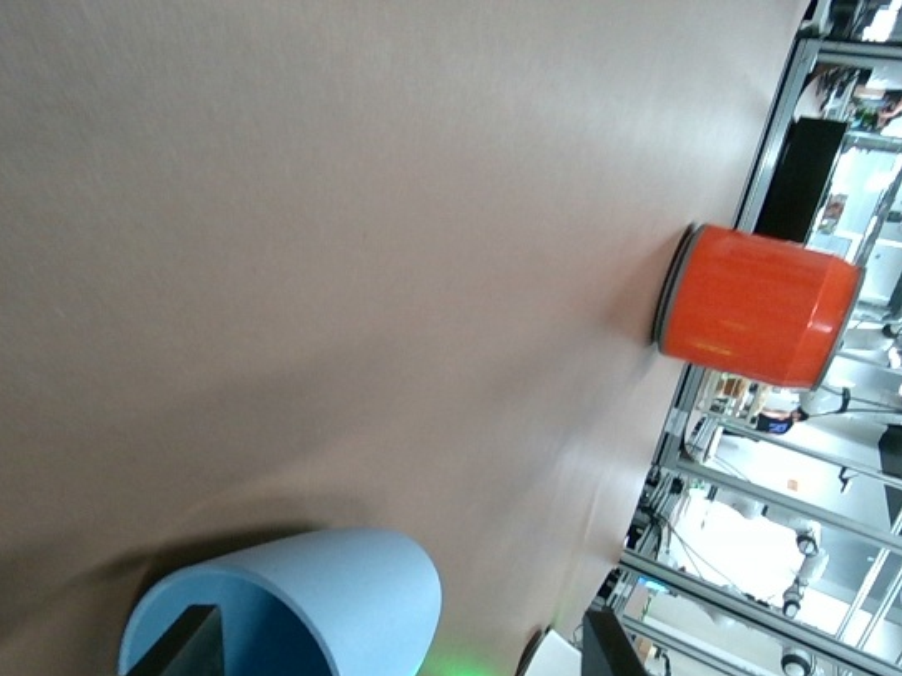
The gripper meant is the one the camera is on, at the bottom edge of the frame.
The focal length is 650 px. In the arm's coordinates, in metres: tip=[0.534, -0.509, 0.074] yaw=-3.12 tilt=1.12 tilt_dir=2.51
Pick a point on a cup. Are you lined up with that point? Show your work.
Cup: at (343, 638)
Spot straight below the gripper: (292, 587)
Offset right in the image ≈ 0.000 m
Offset up in the image ≈ -0.014 m
Image right, in the arm's axes = (cos(yaw), sin(yaw)) = (cos(-3.12), sin(-3.12)) = (-1.000, -0.022)
Image up, in the arm's axes = (-sin(yaw), cos(yaw)) = (0.022, -1.000)
Move = offset right · image right + offset up · image up = 0.000 · (-1.000, -0.022) + (-0.014) · (0.022, -1.000) = (0.000, 0.014) m
New position = tip + move = (0.534, -0.509) + (0.000, 0.014) = (0.534, -0.495) m
Length of the move = √(0.000² + 0.014²) = 0.014 m
Lined up (within 0.02 m)? 0.014 < 0.02, so yes
